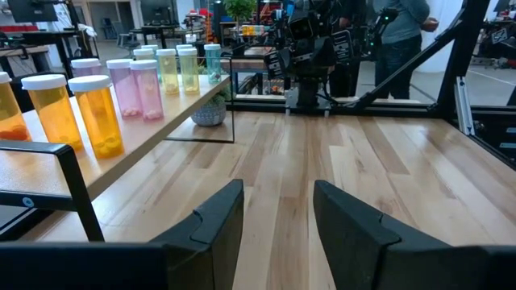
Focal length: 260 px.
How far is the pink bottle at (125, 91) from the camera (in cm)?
28.3
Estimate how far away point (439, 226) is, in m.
0.337
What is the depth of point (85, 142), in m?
0.232
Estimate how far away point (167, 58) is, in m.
0.372
